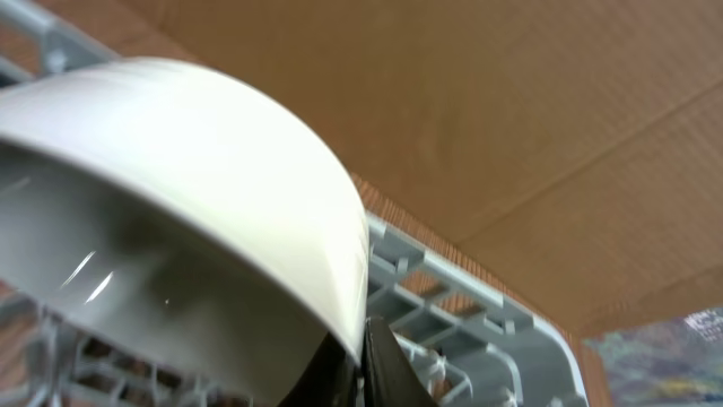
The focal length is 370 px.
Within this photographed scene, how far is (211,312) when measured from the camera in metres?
0.13

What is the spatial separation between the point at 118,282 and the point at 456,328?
0.22 metres

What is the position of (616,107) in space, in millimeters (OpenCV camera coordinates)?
(194, -71, 273)

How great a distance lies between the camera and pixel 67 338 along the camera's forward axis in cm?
17.6

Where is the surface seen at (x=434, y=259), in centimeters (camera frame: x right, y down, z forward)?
(4.6, 3.5, 22.3)

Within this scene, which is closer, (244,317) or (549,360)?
(244,317)

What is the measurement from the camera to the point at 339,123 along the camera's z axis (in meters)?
0.35

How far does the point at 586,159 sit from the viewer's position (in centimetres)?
30.3

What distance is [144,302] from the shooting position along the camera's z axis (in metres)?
0.12

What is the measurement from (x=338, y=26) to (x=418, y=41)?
0.07 m

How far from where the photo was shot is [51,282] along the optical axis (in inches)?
4.16

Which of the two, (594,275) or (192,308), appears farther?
(594,275)

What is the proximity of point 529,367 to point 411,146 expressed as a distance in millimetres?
204

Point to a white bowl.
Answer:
(205, 170)

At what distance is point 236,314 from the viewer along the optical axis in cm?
12.8

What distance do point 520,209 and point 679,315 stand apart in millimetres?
210

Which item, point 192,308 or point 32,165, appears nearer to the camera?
point 32,165

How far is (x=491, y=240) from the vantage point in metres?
0.39
